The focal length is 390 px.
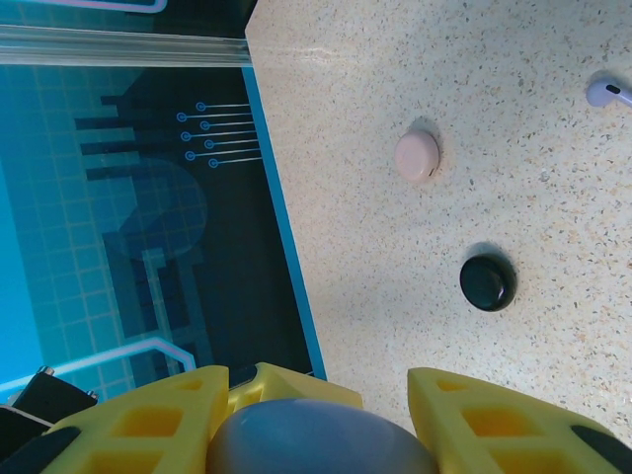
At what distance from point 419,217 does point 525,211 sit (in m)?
0.12

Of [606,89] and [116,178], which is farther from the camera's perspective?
[116,178]

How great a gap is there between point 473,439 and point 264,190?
721mm

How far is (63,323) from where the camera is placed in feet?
1.92

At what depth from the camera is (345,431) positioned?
2.77 inches

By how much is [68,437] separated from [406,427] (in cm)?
49.9

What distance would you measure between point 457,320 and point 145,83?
0.65 m

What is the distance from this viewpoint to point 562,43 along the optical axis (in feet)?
0.83

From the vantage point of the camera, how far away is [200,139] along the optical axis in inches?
28.24

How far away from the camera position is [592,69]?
240mm

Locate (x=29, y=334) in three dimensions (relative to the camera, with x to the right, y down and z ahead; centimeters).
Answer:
(-42.5, 13.8, 56.4)

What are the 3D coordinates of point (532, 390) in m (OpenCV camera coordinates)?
(0.179, 0.125, 0.319)

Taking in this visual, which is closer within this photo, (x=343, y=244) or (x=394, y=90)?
(x=394, y=90)

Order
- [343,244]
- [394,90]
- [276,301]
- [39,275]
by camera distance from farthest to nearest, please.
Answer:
[276,301]
[39,275]
[343,244]
[394,90]

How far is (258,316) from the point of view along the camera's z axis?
28.25 inches

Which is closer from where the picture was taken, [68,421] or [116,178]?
[68,421]

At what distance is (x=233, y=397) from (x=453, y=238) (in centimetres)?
29.6

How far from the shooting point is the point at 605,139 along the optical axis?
24.1cm

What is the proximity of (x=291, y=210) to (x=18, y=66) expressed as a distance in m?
0.49

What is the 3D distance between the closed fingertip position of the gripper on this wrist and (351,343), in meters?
0.50

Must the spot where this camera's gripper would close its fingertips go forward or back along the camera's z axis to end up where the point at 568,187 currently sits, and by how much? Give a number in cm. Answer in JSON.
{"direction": "forward", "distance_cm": 17.2}

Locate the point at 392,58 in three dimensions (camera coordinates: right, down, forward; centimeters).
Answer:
(7.6, -18.5, 39.0)

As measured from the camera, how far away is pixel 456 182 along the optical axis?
0.35 metres

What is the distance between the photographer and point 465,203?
34.5cm

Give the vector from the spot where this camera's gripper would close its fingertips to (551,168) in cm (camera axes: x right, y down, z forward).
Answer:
(16.5, -8.6, 18.0)

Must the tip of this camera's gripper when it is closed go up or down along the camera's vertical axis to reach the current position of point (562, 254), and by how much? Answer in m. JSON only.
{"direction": "up", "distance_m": 0.025}

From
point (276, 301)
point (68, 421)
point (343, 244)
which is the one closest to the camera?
point (68, 421)
